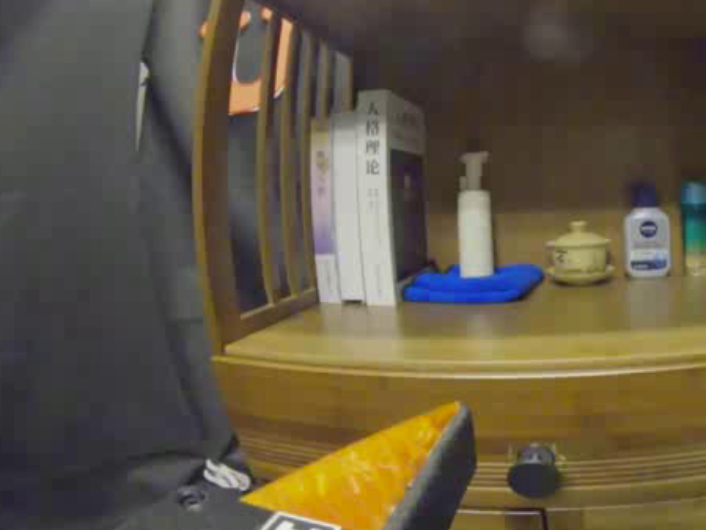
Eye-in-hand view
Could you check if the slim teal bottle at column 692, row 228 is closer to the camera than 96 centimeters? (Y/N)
Y
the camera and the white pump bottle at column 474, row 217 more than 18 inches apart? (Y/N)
Y
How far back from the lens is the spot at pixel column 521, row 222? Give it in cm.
Approximately 71.0 centimeters.
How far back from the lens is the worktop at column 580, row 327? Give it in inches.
I'd estimate 16.6 inches.
